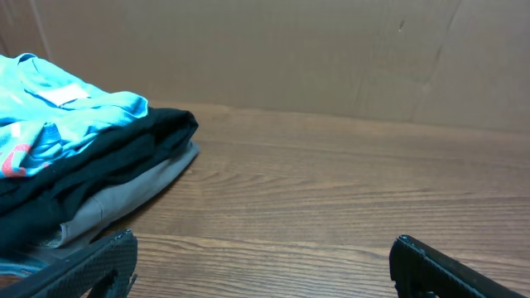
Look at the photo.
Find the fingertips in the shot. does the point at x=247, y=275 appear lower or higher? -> lower
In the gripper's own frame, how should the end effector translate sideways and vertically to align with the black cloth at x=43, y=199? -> left by 17.5 cm / down by 5.5 cm
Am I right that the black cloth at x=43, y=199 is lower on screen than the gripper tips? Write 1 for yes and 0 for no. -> 0
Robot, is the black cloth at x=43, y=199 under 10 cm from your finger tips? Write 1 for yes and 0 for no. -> 0
